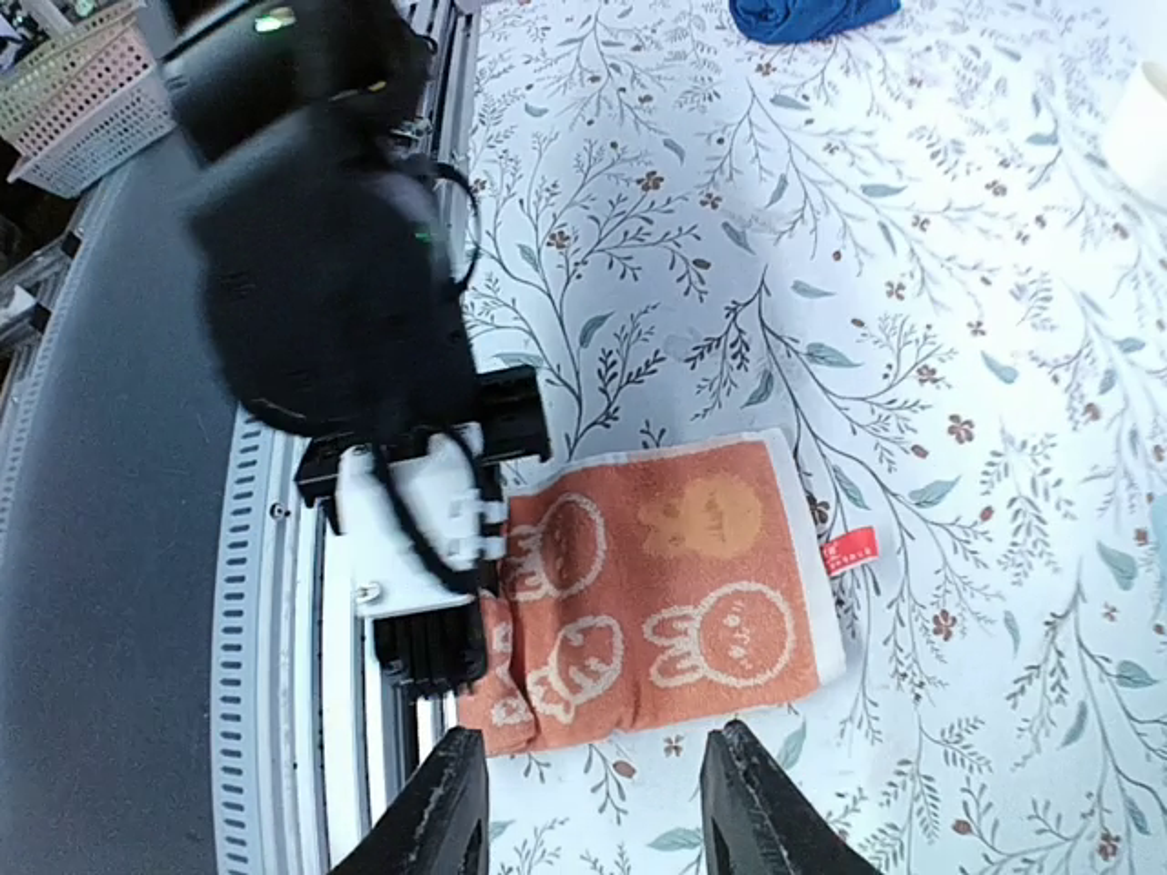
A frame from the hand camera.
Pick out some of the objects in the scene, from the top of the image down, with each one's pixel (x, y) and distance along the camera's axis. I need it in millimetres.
1. white plastic basket: [139, 115], 583 mm
2. orange cloth: [651, 589], 282 mm

